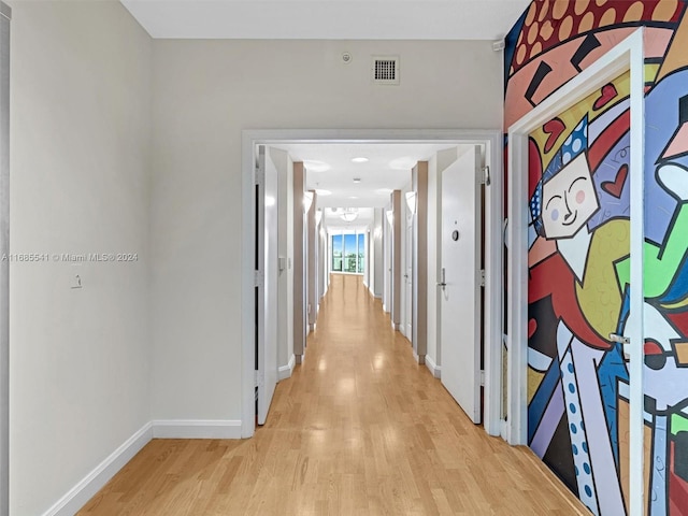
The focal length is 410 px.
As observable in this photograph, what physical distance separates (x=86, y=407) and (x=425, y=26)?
2.93m

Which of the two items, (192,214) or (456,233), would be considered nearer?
(192,214)

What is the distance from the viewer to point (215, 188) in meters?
2.79

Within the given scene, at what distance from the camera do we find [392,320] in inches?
281

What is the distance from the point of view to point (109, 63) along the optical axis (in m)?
2.30

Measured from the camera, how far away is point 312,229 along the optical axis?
287 inches

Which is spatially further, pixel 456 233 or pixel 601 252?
pixel 456 233

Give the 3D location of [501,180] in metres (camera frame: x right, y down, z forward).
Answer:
(1.05, -0.52, 2.77)

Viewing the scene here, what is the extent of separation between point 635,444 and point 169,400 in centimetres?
262

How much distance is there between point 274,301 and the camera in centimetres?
357

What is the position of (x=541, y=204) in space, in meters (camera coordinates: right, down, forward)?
(1.17, -0.32, 2.46)

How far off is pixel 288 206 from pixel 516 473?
10.5ft

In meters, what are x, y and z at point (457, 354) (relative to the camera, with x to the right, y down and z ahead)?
(0.93, 0.79, 3.38)

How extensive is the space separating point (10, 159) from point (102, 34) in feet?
3.35

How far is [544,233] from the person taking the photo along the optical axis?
2.42 metres

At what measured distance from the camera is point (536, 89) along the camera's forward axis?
238cm

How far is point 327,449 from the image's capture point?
2637mm

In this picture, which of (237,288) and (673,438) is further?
(237,288)

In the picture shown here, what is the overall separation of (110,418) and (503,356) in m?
2.44

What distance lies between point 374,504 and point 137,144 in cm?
249

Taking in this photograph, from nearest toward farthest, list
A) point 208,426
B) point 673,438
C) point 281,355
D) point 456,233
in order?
point 673,438 < point 208,426 < point 456,233 < point 281,355

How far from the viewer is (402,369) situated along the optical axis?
4551 mm

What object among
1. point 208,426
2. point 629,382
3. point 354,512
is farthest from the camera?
point 208,426
